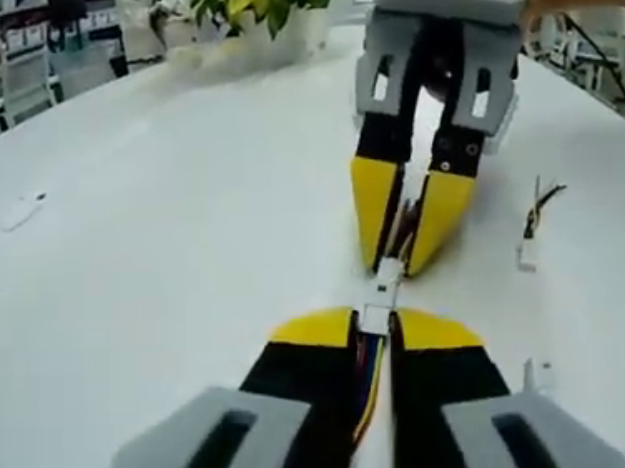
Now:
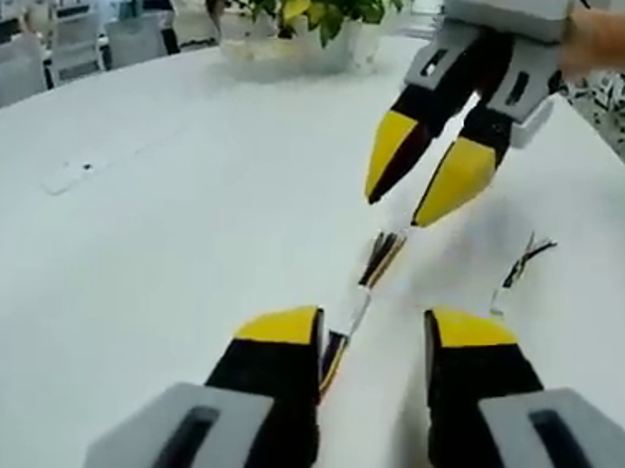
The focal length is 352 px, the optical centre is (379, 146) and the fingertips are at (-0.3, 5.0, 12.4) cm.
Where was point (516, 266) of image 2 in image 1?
[530, 216]
